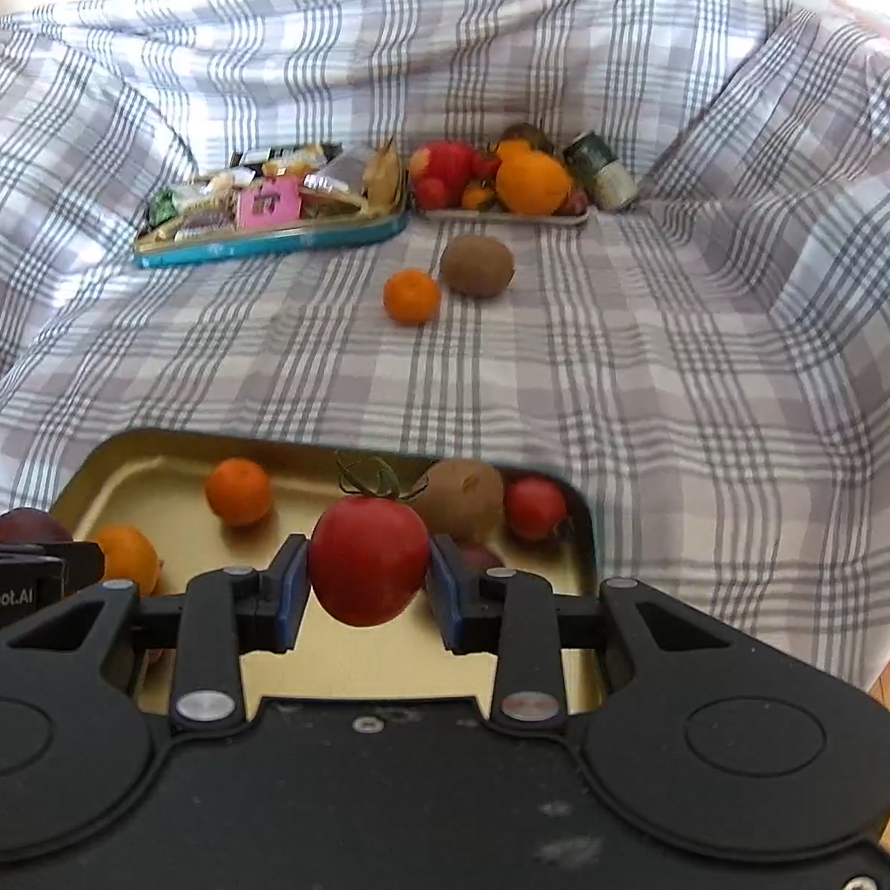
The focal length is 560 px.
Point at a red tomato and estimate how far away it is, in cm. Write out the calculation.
Pixel: (536, 506)
Opposite edges: (535, 475), (535, 541)
Size in pixels = 541 - 475 = 66 px
True size ≈ 3.6 cm
Distance = focal length * true size / size in pixels = 560 * 3.6 / 66 = 30.5 cm
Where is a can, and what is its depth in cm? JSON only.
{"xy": [594, 165], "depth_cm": 54.9}
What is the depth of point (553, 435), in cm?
32.5
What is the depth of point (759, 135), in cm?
37.5
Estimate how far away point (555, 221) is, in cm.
51.0
